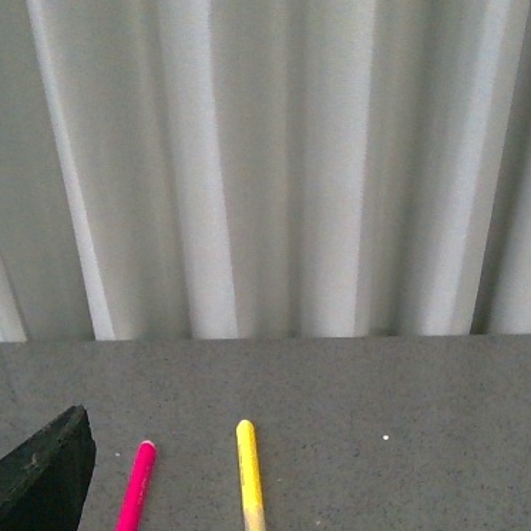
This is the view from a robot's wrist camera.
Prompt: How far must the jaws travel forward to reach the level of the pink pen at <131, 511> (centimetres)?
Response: The pink pen at <131, 511> is 21.3 centimetres ahead.

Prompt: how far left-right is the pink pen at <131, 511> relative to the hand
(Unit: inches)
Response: About 4.5 inches left.

